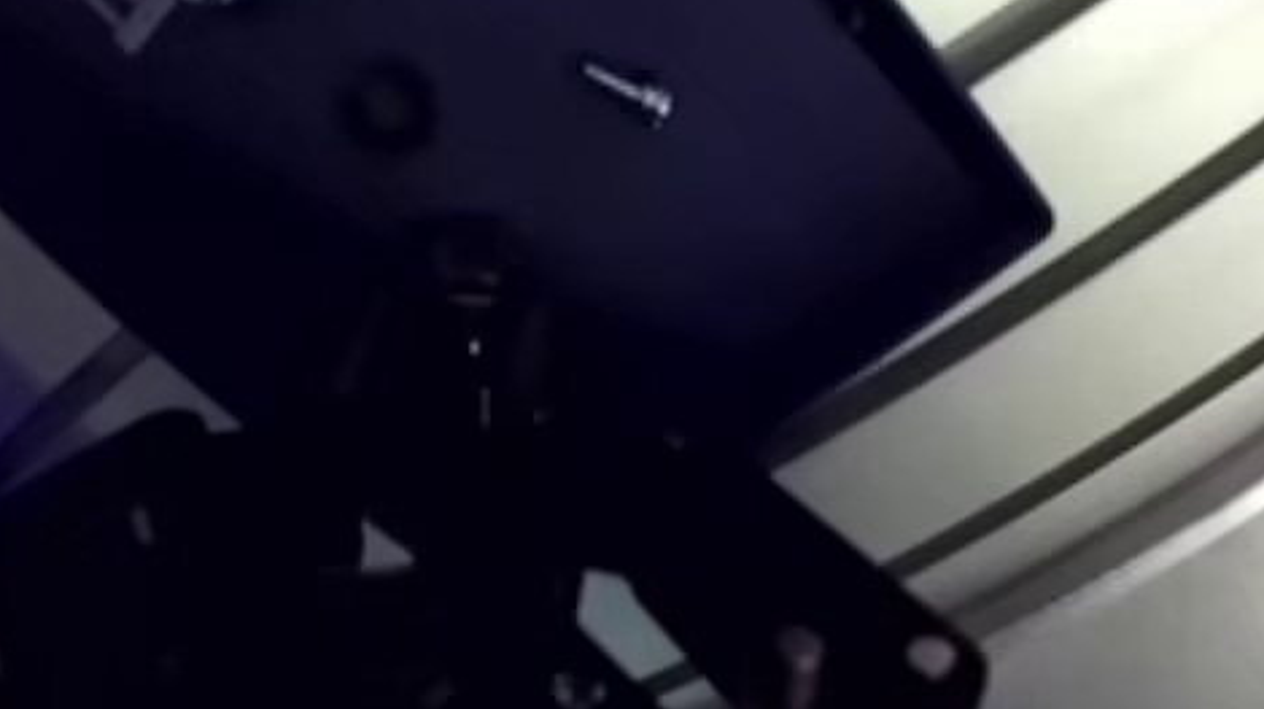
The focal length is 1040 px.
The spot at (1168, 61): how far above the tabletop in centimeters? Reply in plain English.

Measured up from the tabletop, the spot at (1168, 61) is at 0.0 cm.

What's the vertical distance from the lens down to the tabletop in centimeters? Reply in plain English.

The camera is 16.3 cm above the tabletop.

